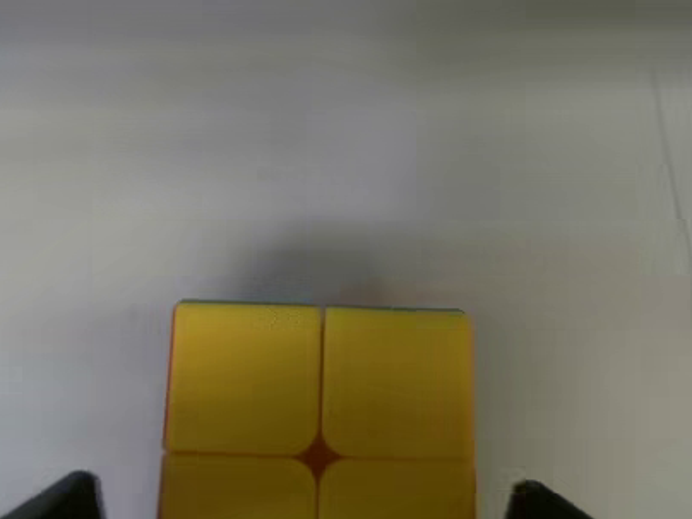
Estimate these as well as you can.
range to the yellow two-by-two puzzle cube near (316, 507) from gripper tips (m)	0.011
